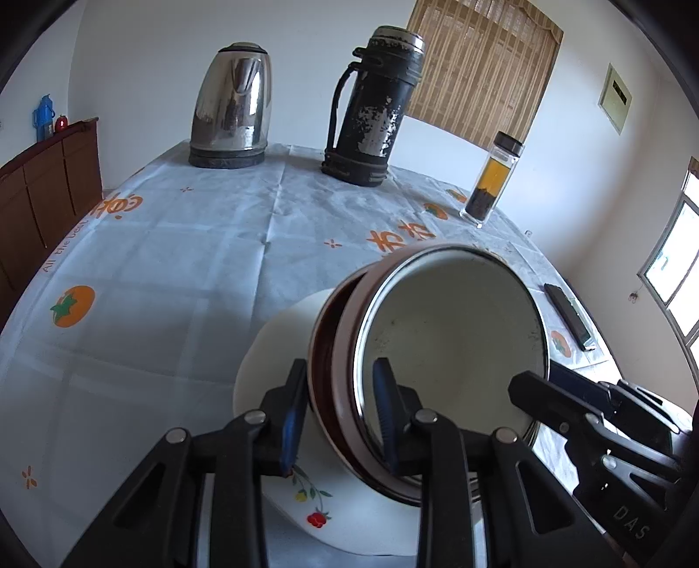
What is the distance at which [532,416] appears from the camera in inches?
3.69

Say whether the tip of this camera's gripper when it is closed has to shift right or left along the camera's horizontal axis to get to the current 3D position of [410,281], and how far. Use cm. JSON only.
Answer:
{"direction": "right", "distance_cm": 3.4}

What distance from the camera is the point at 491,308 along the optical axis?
5.12 inches

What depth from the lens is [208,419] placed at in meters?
0.142

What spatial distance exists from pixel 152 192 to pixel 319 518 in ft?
1.437

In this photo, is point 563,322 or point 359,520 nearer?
point 359,520

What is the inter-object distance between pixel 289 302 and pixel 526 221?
2615 mm

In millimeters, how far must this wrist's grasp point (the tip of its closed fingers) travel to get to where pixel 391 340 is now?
33

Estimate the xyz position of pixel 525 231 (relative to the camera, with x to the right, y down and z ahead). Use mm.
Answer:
(1776, -652, 2077)

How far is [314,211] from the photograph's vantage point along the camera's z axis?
1.180 feet

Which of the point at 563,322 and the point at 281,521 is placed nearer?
the point at 281,521

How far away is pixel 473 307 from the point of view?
0.441ft

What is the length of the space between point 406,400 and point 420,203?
0.493 m

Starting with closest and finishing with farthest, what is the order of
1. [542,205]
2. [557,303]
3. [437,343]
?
[437,343], [557,303], [542,205]

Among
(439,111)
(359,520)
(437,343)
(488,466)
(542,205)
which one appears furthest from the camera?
(542,205)

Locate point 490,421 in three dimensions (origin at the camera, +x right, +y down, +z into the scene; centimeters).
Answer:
(8.3, 6.9, 12.1)

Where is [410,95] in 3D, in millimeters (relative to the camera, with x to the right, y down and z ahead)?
(126, -373, 375)

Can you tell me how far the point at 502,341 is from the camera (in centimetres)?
13.0

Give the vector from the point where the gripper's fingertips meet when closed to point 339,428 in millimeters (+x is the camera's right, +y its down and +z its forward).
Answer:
(-1, 10, -45)

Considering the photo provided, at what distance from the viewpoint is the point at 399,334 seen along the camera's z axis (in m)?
0.145

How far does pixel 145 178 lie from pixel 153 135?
1699 millimetres

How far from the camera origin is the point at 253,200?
34.3 centimetres

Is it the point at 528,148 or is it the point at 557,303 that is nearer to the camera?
the point at 557,303

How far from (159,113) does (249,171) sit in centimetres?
171.1

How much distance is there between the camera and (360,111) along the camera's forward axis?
38.8 cm

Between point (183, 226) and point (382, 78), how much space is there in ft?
1.284

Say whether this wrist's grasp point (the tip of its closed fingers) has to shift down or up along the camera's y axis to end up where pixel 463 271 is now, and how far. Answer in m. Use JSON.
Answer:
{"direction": "up", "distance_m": 0.048}
